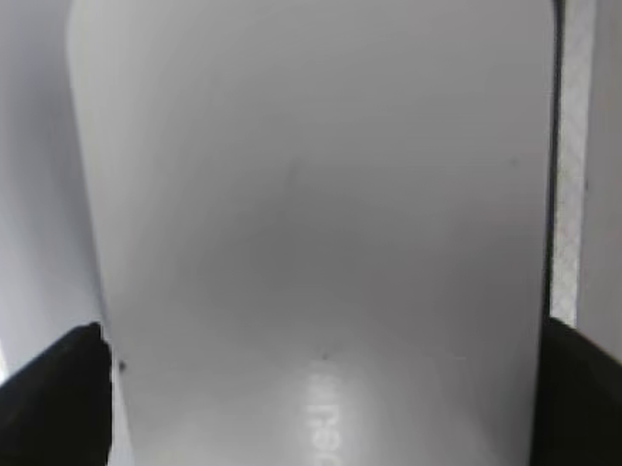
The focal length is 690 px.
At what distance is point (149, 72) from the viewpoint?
8.8 cm

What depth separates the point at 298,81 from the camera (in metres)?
0.087

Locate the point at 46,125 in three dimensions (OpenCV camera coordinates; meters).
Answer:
(-0.047, -0.019, 0.124)

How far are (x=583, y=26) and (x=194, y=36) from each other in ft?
0.217

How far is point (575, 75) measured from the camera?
0.117 m

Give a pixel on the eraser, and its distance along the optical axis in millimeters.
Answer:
(316, 190), 91 millimeters

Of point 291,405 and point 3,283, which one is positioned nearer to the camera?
point 291,405

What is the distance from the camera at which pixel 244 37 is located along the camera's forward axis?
0.284 ft

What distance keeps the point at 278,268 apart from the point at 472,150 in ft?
0.098

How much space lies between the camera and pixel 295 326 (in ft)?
0.318

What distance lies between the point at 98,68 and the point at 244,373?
4.6 cm

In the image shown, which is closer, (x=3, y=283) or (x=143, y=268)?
(x=143, y=268)

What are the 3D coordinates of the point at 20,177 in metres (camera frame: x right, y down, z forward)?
(-0.053, -0.010, 0.129)

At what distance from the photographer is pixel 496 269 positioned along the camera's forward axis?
9.4 centimetres

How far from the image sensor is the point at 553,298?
12.7cm

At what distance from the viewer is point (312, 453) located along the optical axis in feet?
0.343

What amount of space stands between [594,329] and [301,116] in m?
0.084
